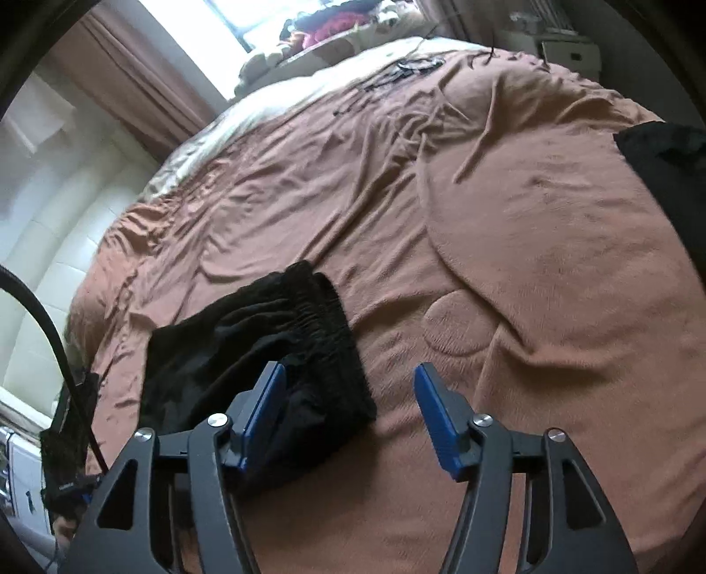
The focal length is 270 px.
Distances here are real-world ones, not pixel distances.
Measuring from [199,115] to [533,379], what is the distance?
5.473ft

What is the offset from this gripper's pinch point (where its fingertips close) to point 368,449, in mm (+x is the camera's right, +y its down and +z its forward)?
(11, 69, 53)

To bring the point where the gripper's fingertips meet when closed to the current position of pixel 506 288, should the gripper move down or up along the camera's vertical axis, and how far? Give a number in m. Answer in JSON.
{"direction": "up", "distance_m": 0.047}

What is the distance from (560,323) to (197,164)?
110.3 centimetres

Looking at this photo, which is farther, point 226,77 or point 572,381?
point 226,77

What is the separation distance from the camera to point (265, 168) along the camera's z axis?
20.61 inches

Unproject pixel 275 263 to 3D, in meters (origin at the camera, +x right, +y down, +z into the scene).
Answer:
(-0.103, -0.052, 0.369)

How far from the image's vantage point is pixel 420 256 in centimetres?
26.2

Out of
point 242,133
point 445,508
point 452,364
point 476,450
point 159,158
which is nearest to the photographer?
point 476,450

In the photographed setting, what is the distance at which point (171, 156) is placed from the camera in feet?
3.613

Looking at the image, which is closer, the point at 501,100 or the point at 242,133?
the point at 501,100

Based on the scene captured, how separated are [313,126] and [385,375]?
21.60 inches

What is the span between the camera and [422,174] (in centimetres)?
30.7

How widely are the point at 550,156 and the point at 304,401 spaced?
0.355 m

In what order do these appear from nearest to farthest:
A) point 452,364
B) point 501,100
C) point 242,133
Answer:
point 452,364 < point 501,100 < point 242,133

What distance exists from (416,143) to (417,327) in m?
0.263

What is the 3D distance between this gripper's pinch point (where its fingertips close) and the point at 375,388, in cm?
8.6

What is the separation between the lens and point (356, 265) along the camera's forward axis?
11.59 inches

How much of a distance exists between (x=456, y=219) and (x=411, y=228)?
50 millimetres

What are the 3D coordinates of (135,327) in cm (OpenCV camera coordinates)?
(-50.4, 6.0, 51.3)

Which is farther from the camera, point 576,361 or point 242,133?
point 242,133

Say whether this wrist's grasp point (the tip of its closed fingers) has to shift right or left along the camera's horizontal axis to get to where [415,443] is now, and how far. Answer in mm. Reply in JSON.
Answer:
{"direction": "right", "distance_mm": 42}

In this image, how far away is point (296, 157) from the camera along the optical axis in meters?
0.482

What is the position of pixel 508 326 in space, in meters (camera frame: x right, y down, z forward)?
(0.116, 0.018, 0.185)

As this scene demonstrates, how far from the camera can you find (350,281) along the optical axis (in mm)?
286

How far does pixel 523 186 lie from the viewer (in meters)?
0.241

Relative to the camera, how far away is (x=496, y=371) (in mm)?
172
